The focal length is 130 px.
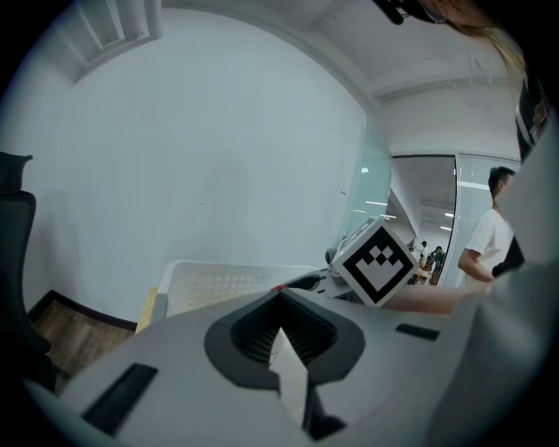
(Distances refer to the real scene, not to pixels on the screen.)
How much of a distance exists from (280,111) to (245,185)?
0.56 m

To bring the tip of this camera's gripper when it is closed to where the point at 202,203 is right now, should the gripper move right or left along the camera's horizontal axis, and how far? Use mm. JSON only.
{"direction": "left", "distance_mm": 411}

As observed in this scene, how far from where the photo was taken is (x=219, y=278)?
0.23m

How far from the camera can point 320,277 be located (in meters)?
0.18

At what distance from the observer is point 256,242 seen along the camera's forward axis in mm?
809

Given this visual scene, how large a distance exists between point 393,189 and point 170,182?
3.28 metres

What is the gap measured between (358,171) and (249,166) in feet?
3.56

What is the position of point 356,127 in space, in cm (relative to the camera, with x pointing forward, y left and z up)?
(109.1, -80.4, 101.3)

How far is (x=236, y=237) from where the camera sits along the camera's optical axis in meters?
0.74

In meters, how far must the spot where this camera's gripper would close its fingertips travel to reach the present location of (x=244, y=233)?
0.69

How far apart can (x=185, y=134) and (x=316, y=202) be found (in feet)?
3.09

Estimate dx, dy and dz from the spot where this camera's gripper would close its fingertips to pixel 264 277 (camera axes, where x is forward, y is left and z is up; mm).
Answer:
(175, 44, -67)

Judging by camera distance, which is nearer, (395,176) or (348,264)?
(348,264)

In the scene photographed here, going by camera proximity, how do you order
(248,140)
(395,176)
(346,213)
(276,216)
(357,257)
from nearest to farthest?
(357,257), (248,140), (276,216), (346,213), (395,176)

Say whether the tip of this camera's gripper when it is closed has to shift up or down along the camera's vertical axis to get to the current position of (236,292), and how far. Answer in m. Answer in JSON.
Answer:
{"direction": "down", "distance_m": 0.089}

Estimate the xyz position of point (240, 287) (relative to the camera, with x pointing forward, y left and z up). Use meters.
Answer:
(0.256, 0.083, -0.134)

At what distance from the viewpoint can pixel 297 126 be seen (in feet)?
2.58

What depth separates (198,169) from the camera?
1.898 ft

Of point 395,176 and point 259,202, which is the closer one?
point 259,202

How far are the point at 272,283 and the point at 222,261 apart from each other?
0.53 metres

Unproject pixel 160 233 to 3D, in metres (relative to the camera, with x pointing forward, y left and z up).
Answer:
(0.540, 0.616, -0.049)

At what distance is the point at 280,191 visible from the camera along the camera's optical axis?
0.83 metres

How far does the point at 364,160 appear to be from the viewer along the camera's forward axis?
3.708 ft

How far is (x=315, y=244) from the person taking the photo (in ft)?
3.52

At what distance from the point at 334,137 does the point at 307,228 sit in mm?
813

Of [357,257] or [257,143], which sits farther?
[257,143]

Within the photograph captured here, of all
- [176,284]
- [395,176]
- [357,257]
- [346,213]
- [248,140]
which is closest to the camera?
[357,257]
